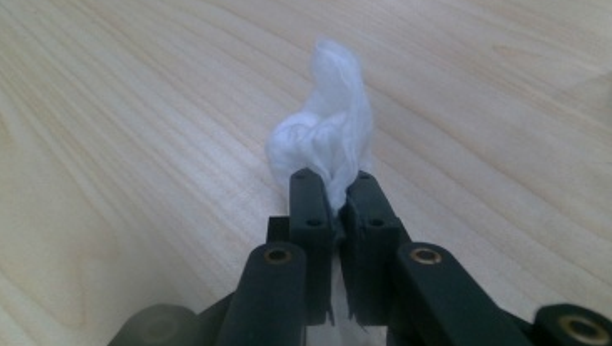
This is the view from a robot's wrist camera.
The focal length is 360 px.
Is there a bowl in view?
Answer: no
